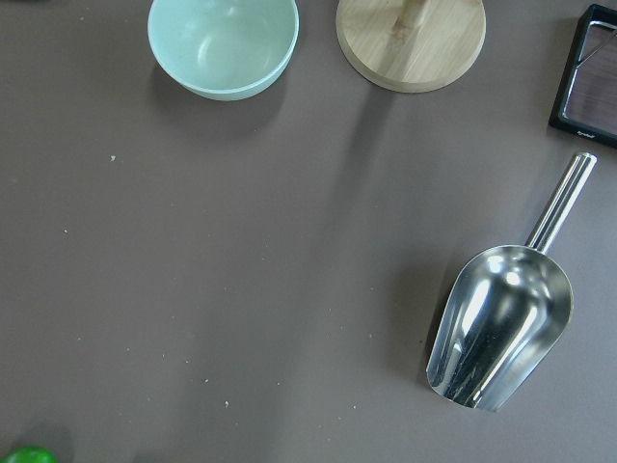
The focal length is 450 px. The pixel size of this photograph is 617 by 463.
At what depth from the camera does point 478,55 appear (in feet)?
1.481

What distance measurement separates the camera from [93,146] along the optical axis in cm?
43.8

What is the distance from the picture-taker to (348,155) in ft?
1.427

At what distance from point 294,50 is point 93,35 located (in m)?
0.209

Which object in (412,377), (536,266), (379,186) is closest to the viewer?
(536,266)

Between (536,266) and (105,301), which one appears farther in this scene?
(105,301)

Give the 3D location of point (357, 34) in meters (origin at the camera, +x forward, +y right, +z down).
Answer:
(0.443, 0.047, -0.195)

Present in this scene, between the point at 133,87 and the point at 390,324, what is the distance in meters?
0.343

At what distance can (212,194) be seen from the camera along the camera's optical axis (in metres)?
0.429

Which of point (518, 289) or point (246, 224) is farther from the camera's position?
point (246, 224)

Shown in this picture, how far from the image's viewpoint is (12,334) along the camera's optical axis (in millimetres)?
408

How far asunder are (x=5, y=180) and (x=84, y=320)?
16.0 centimetres

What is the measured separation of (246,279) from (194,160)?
0.127 metres

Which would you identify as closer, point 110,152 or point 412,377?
point 412,377

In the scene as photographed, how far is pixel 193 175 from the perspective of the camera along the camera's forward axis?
432 millimetres

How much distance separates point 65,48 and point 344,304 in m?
0.384

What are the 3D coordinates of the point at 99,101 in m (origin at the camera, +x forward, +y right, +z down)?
(0.446, -0.210, -0.129)

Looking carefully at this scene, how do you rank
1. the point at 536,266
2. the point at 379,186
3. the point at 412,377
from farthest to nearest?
the point at 379,186, the point at 412,377, the point at 536,266

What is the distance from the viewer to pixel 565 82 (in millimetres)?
436

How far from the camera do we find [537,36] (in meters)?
0.455

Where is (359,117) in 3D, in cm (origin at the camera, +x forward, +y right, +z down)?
(44.1, 4.9, -11.2)

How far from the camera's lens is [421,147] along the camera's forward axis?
0.436 metres

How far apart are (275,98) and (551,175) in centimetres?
28.0
